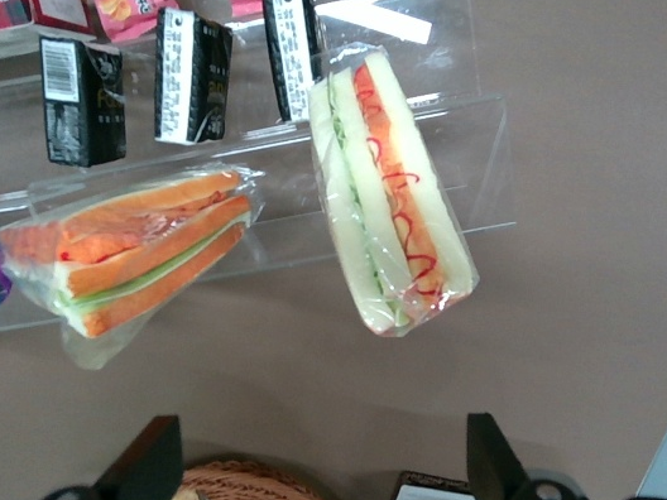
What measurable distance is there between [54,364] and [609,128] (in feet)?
1.872

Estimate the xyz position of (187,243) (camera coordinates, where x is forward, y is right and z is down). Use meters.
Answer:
(0.244, -0.072, -0.003)

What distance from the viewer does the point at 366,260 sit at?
20.4 centimetres

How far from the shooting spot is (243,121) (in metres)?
0.416

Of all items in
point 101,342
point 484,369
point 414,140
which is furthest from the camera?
point 484,369

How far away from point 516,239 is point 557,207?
0.046 metres

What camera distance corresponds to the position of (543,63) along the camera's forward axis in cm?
39.7

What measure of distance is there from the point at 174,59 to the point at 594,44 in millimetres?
332

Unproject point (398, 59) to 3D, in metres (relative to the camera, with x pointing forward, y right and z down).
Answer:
(0.404, 0.055, -0.159)

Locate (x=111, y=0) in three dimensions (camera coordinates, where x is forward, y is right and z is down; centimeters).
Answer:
(34.8, -15.5, -17.5)

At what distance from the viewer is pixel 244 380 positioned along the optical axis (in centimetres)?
49.1

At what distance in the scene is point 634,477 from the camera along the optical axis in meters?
0.490

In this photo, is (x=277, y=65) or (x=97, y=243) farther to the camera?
(x=277, y=65)

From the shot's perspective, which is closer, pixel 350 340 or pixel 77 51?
pixel 77 51

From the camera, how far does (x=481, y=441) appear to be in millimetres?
118

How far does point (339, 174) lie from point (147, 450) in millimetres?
146

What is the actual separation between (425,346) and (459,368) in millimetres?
41

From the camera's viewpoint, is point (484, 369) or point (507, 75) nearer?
point (507, 75)

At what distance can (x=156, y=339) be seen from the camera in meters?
0.486

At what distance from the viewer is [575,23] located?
1.272ft

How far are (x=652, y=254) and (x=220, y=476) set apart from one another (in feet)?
1.472

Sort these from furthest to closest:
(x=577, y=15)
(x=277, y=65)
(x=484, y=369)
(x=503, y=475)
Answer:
(x=484, y=369) → (x=577, y=15) → (x=277, y=65) → (x=503, y=475)

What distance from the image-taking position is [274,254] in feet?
1.492
